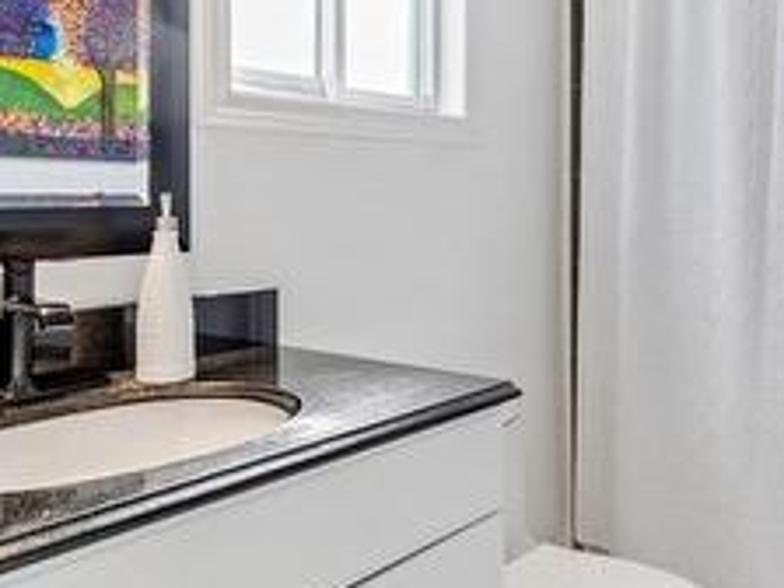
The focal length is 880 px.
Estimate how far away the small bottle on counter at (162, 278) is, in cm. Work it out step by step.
Edge pixels: (165, 193), (165, 384)
Real size ≈ 26.4 cm
Size in the image = 384 − 193 = 191 px
Depth = focal length × real size ÷ size in the image = 880 × 26.4 ÷ 191 = 121.6 cm
